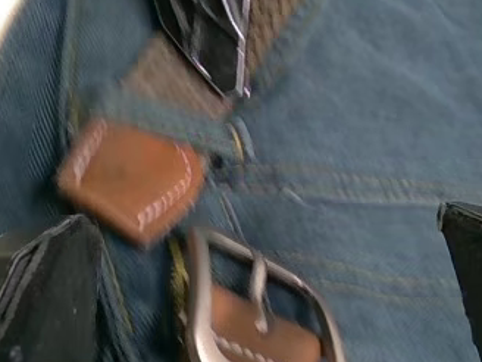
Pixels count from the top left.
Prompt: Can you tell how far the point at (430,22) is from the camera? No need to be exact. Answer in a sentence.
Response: The point at (430,22) has a depth from the camera of 28 centimeters.

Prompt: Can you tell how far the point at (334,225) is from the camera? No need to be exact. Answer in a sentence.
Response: The point at (334,225) has a depth from the camera of 18 centimeters.

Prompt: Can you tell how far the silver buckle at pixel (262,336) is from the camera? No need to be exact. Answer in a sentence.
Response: The silver buckle at pixel (262,336) has a depth from the camera of 13 centimeters.

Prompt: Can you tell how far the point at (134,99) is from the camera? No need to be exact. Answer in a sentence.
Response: The point at (134,99) has a depth from the camera of 15 centimeters.

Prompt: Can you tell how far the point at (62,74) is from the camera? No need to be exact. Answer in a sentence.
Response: The point at (62,74) has a depth from the camera of 15 centimeters.

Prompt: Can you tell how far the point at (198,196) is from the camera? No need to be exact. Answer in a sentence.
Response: The point at (198,196) has a depth from the camera of 15 centimeters.

